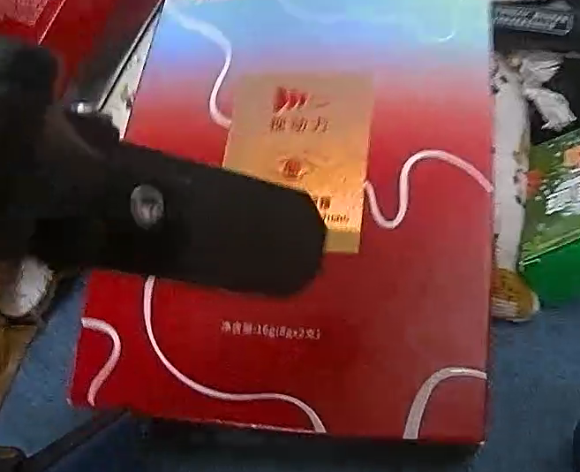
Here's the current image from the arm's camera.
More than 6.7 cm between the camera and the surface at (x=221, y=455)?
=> Yes.
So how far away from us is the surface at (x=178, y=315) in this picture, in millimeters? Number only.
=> 163
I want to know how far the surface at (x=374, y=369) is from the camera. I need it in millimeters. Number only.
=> 146
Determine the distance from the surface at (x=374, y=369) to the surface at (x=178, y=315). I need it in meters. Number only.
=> 0.051
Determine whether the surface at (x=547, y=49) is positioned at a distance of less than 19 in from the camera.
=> Yes.
